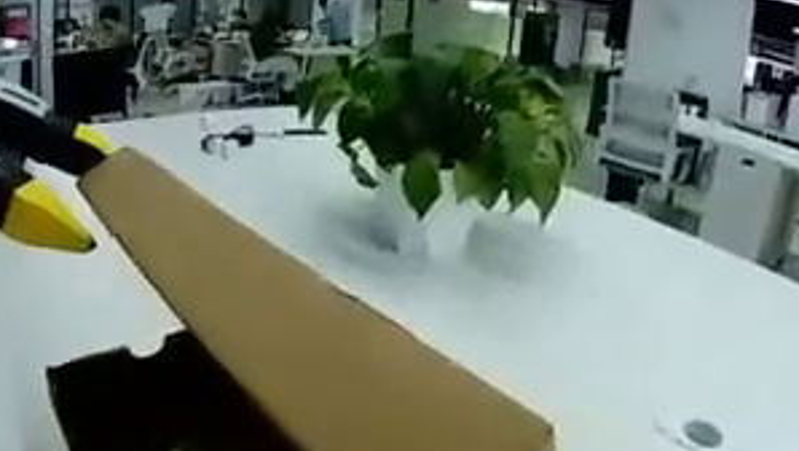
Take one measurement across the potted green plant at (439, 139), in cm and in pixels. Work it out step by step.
Real size ≈ 24.6 cm
Edge pixels: (381, 187), (527, 68)
Size in pixels = √((527 - 381)² + (187 - 68)²) = 188 px
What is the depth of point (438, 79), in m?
0.61
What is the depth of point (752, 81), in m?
4.72
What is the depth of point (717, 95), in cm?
459.6
